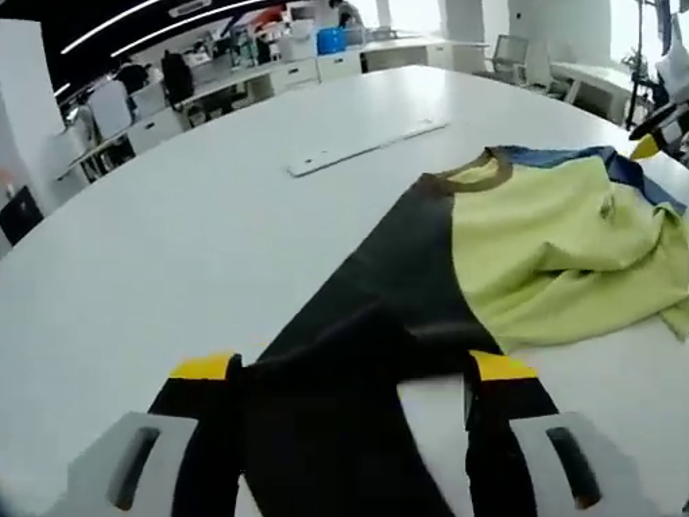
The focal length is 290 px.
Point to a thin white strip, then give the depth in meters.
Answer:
(364, 146), 0.403 meters

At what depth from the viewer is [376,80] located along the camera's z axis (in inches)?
30.28

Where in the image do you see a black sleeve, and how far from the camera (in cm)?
[364,319], 16.5 cm

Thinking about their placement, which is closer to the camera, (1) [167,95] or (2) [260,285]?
(2) [260,285]

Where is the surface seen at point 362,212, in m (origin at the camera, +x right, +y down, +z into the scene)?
(0.018, -0.047, 0.289)

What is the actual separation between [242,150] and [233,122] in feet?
0.897

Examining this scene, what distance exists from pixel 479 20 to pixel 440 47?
144.0cm

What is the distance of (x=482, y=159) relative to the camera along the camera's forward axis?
0.326m

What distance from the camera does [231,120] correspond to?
2.253 ft

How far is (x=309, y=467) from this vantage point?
0.131 m

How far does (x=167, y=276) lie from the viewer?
26.5cm

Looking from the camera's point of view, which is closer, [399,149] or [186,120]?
[399,149]

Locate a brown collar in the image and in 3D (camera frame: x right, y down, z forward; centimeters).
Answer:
(465, 177), at (13.9, -9.1, 29.7)

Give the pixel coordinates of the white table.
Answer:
[175,226]

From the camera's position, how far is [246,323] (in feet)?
0.696

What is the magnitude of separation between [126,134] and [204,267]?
2054mm

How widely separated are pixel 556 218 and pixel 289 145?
0.416 metres

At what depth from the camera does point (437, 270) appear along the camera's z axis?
215 millimetres

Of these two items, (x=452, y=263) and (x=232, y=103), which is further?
(x=232, y=103)

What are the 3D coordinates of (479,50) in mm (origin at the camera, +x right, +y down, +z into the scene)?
(1693, -2554, 2571)

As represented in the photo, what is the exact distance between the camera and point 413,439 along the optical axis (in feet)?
0.447
